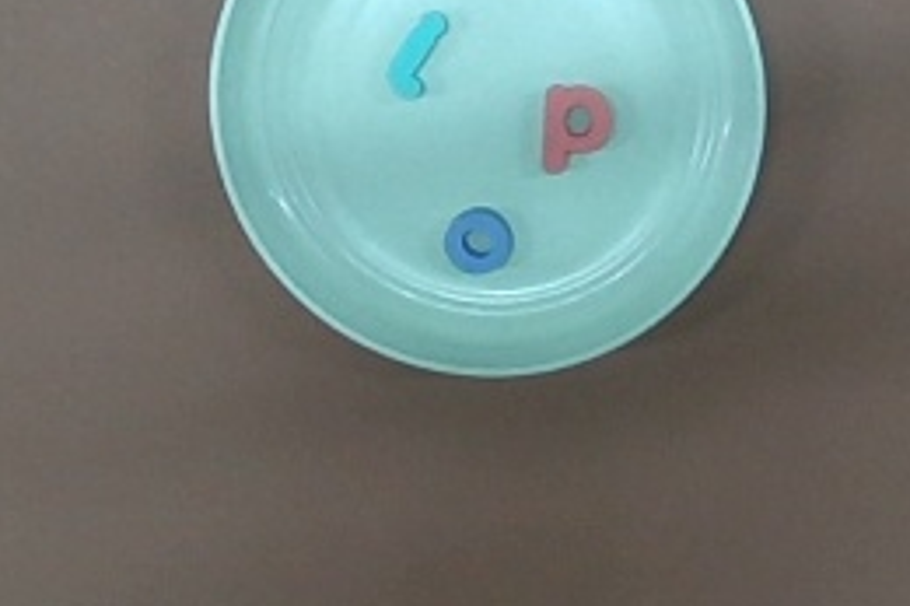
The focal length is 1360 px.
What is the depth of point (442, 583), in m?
0.563
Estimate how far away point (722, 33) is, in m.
0.478
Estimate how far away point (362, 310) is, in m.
0.513
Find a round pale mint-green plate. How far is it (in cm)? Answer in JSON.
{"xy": [488, 64], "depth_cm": 49.6}
